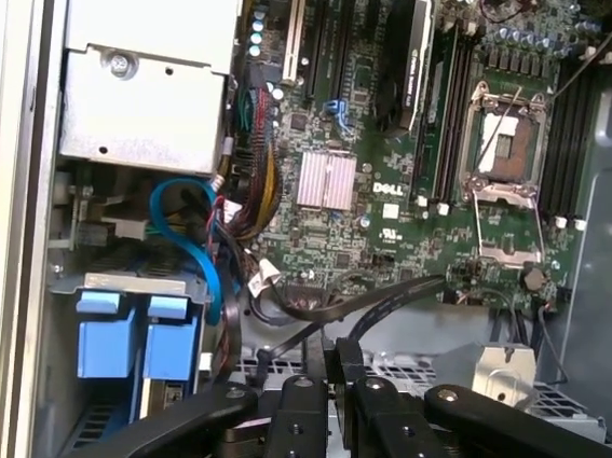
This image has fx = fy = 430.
nearer to lens (point 400,211 / point 96,293): Point 96,293.
direct distance point 330,54–point 444,161: 13cm.
camera depth of point 330,54: 33cm.
